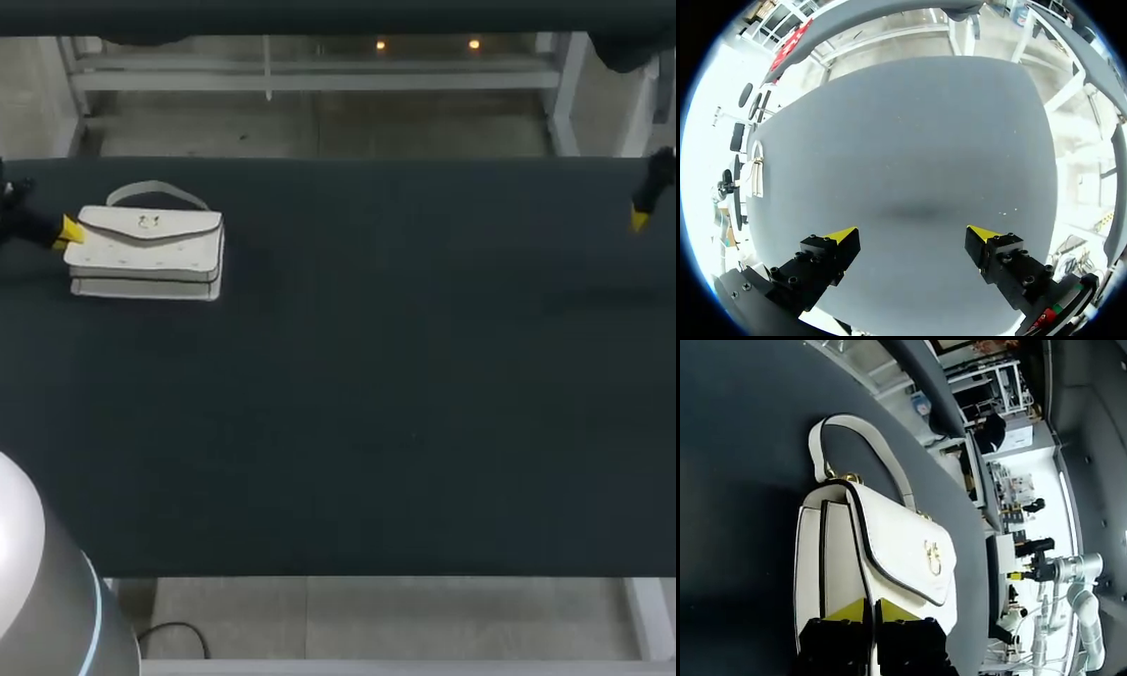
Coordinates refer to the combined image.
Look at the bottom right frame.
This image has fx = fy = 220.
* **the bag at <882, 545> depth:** 0.4 feet
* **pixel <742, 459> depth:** 0.4 feet
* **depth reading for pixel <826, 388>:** 0.7 feet
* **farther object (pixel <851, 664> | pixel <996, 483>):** pixel <996, 483>
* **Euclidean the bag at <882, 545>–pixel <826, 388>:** 0.7 feet
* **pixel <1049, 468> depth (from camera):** 13.7 feet
